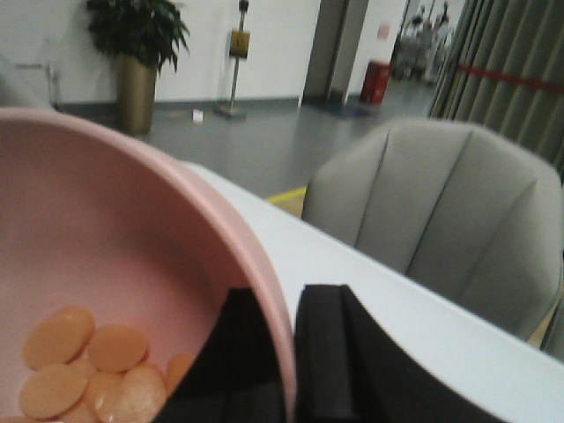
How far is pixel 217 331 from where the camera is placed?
3.73 inches

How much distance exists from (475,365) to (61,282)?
0.473m

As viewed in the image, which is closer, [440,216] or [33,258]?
[33,258]

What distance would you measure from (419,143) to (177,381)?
0.836 metres

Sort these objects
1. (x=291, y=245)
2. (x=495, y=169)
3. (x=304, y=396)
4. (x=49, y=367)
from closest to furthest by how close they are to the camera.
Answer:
(x=304, y=396) → (x=49, y=367) → (x=291, y=245) → (x=495, y=169)

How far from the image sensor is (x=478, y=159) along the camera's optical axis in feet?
2.803

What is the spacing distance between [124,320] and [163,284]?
0.069 ft

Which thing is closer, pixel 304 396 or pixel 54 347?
pixel 304 396

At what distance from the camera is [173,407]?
7.8cm

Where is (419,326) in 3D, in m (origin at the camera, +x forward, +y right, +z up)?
(0.535, 0.171, -0.153)

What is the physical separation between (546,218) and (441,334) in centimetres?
36.0

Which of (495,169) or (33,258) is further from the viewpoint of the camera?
(495,169)

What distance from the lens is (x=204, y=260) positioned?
0.460 feet

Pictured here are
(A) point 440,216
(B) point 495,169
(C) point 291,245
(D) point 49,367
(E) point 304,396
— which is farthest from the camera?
(A) point 440,216

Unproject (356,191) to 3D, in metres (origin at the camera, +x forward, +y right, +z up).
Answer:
(0.916, 0.163, 0.020)

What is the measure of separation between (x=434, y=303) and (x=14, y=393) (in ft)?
1.765

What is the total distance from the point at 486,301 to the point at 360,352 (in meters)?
0.789

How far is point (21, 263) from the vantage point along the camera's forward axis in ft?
0.490

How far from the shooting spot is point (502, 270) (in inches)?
29.89

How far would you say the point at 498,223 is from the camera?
2.618 feet

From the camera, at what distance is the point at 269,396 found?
7.9cm

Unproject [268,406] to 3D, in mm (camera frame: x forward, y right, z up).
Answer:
(75, -2, -35)

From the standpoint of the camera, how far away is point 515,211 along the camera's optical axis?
77.9 centimetres
